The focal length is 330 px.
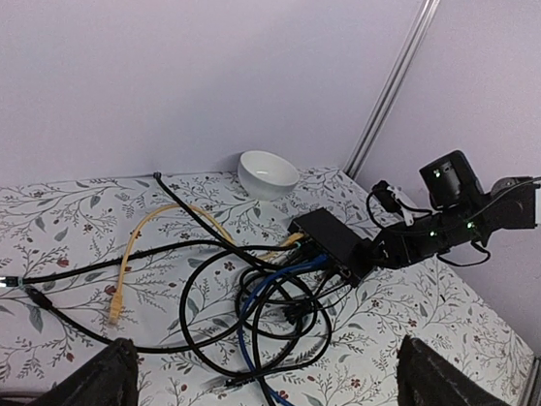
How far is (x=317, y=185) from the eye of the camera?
0.774 meters

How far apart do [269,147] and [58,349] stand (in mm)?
555

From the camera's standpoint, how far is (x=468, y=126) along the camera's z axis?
0.671m

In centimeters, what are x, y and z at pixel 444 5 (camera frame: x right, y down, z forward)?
(44.3, -49.6, 65.2)

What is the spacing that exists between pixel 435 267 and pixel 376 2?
23.36 inches

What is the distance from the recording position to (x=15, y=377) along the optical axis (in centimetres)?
22.3

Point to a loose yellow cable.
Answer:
[119,285]

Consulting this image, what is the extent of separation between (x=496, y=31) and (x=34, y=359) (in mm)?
995

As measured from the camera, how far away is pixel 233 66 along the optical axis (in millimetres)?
524

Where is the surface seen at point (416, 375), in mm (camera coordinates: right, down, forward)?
(42, 50, 81)

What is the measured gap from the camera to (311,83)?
651 millimetres

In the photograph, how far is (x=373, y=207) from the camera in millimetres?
780

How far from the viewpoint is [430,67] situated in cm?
72.0

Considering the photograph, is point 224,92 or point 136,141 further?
point 224,92

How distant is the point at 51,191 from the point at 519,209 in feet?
2.182

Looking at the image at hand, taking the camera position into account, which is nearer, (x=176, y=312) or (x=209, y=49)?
(x=176, y=312)

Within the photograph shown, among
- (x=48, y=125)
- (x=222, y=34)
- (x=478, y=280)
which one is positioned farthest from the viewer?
(x=478, y=280)

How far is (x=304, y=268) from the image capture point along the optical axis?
1.625ft
